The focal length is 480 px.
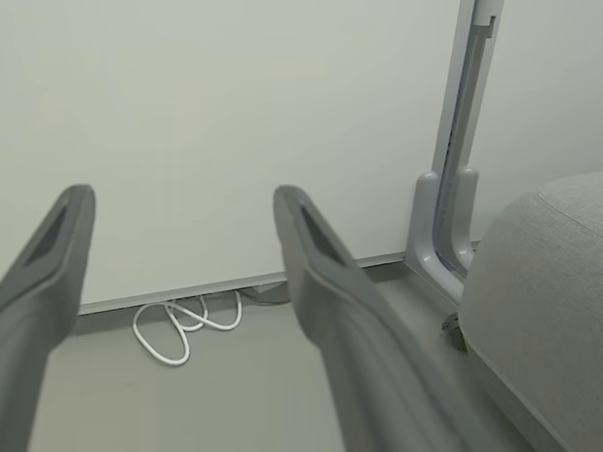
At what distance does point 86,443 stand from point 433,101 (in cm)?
73.7

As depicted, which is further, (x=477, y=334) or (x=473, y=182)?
(x=473, y=182)

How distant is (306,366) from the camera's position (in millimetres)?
799

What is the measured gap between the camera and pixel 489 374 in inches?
27.30

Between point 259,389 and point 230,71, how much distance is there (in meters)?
0.476

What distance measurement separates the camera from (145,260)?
0.756 meters

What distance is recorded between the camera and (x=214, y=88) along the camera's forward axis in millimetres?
658

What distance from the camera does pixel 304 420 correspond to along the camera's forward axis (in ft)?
2.350

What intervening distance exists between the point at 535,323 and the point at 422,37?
43.0 centimetres

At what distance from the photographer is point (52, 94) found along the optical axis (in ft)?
1.871

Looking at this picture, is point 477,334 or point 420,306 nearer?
point 477,334

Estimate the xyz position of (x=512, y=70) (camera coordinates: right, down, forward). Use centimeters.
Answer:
(34.8, -26.1, 84.3)

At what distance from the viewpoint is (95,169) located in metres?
0.646

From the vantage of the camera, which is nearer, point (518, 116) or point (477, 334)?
point (477, 334)

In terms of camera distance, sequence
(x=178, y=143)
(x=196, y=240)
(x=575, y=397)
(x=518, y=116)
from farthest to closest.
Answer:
(x=518, y=116)
(x=196, y=240)
(x=178, y=143)
(x=575, y=397)

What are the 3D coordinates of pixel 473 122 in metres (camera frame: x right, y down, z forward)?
(0.290, -0.180, 0.867)

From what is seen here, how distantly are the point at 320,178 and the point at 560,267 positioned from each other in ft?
1.176

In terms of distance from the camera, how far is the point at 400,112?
2.635 feet

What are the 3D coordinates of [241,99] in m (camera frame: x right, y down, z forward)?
(-0.086, -0.185, 0.683)

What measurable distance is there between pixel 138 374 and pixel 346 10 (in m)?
0.637

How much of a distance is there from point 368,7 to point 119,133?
1.333ft

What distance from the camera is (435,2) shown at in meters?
0.729

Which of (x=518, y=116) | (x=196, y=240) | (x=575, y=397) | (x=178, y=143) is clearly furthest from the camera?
(x=518, y=116)
